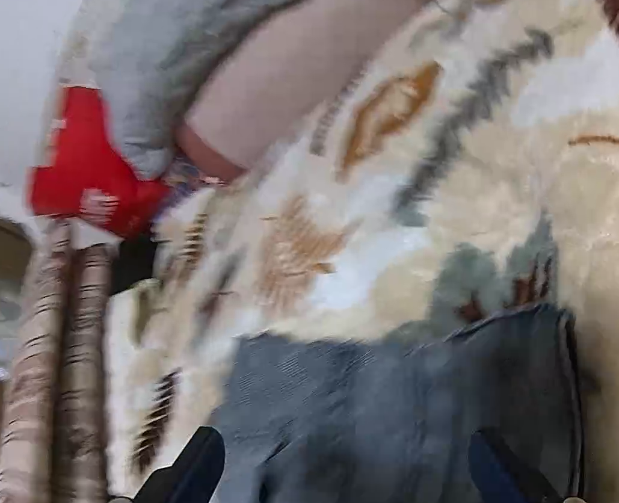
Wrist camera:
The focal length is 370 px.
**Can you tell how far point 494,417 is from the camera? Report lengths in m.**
0.109

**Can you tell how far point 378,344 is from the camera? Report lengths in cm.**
16.4

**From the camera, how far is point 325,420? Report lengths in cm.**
16.3

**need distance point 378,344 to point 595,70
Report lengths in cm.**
22.8

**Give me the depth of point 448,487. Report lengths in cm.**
10.7

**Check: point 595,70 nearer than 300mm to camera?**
Yes

